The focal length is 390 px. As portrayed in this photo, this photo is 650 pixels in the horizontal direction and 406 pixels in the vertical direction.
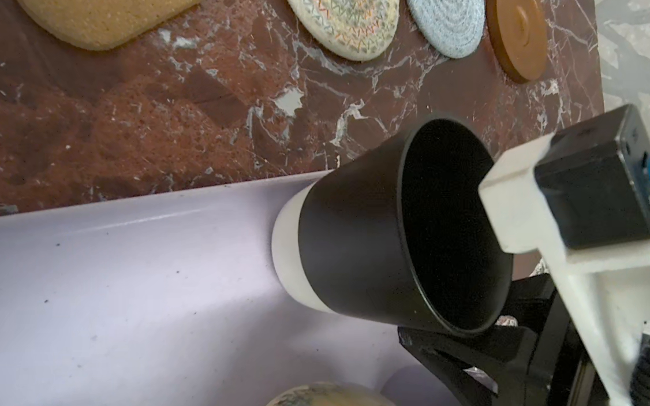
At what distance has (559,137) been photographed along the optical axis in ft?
0.40

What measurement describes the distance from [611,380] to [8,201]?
9.24 inches

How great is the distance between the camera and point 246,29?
0.23m

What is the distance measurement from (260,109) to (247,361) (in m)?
0.13

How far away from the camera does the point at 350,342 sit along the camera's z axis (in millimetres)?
251

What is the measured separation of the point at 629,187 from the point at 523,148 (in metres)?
0.04

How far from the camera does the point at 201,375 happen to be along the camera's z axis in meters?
0.20

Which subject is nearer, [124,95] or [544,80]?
[124,95]

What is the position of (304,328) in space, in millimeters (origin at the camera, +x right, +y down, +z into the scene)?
(-11, 71, 232)

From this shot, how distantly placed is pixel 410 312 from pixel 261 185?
10.6 centimetres

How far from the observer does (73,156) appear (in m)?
0.18

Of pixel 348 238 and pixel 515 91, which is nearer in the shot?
pixel 348 238

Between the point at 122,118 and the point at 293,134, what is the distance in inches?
3.55

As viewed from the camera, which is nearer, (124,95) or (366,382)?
(124,95)

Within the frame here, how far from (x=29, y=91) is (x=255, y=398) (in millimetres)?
167

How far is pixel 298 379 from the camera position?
0.23 meters

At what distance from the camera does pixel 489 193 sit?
0.13m

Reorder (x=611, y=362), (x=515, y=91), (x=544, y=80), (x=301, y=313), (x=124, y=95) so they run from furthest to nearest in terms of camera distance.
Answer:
(x=544, y=80), (x=515, y=91), (x=301, y=313), (x=124, y=95), (x=611, y=362)

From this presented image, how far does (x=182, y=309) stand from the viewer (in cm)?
19.5

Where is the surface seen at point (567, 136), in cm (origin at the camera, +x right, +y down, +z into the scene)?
(7.8, -2.0, 11.9)

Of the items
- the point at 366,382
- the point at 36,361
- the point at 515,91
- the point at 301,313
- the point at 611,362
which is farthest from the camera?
the point at 515,91

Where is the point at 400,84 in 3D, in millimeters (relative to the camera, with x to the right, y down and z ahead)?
(60, -85, 304)

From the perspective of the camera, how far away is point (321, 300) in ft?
0.65
